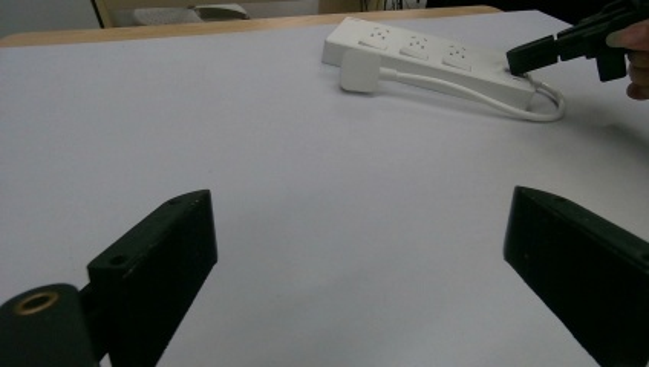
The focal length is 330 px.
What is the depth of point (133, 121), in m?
0.26
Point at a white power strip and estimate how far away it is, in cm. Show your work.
Location: (443, 64)
Edges: (331, 35), (562, 98)
Apparent span = sqrt((562 - 331)**2 + (98 - 35)**2) = 239 px
Physical span ~ 25.1 cm
Depth = focal length * physical span / apparent span = 330 * 25.1 / 239 = 34.7 cm
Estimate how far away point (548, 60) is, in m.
0.30
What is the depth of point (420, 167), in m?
0.25
